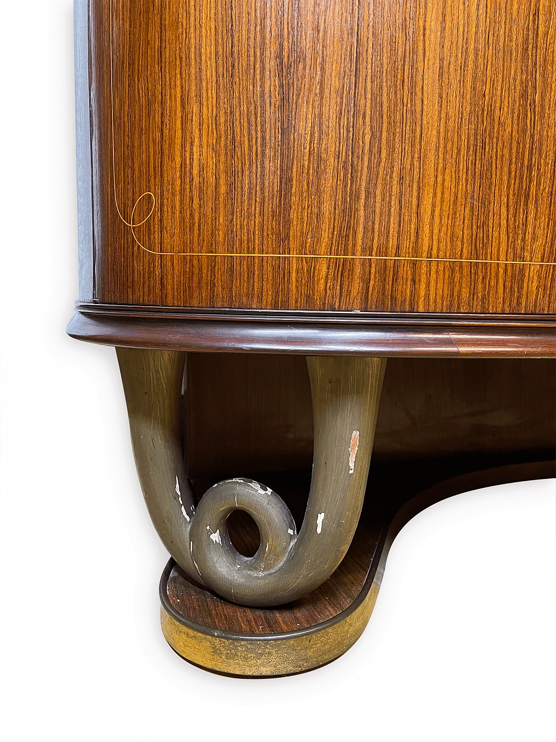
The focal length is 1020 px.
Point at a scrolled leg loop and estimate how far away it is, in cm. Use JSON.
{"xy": [265, 506], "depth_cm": 96.5}
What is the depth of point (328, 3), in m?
0.838
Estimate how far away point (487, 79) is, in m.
0.856
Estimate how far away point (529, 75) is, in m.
0.864
